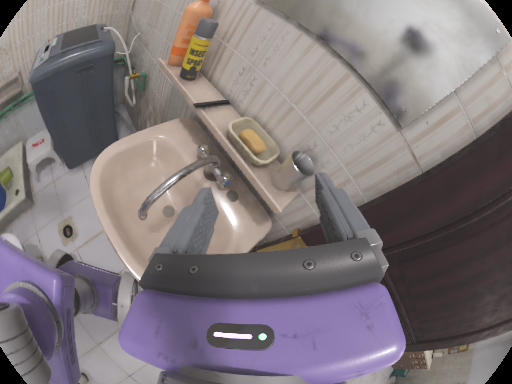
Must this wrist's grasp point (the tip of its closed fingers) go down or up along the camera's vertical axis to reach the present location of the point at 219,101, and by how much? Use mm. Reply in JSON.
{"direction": "up", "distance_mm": 278}

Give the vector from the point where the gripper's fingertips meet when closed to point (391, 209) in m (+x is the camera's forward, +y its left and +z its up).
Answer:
(0.127, -0.257, -0.032)

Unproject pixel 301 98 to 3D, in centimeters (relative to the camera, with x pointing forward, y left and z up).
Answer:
(38.4, -10.9, 22.5)

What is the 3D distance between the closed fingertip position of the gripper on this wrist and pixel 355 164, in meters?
0.326

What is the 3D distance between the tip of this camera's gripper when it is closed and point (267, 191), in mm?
281

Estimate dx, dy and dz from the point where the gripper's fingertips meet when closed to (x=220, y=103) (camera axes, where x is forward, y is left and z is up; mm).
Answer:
(341, 114, 270)

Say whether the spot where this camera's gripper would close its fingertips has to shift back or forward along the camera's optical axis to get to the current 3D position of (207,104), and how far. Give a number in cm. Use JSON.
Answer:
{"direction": "forward", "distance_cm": 30.8}

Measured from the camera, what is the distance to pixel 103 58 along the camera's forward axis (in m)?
0.500

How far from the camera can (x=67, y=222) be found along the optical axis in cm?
75.5

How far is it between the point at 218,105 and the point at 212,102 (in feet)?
0.068

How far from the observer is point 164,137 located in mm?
570

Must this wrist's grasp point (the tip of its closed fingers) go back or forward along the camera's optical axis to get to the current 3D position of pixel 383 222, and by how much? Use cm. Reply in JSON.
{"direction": "forward", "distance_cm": 14.9}

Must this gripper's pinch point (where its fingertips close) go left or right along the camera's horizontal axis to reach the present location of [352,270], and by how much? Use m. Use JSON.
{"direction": "right", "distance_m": 0.025}

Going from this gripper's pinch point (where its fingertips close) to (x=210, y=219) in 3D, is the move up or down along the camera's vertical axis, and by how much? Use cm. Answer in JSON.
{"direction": "down", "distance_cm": 2.1}

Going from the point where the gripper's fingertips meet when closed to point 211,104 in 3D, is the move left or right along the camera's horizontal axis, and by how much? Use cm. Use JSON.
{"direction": "left", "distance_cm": 13.6}

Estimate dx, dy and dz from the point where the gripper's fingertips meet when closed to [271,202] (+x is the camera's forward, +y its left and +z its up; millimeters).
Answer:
(281, -31, -24)

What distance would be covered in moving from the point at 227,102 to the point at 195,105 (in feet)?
0.406

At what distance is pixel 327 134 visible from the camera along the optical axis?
1.277 ft

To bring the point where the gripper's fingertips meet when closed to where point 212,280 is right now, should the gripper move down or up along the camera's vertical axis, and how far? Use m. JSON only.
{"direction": "down", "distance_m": 0.030}
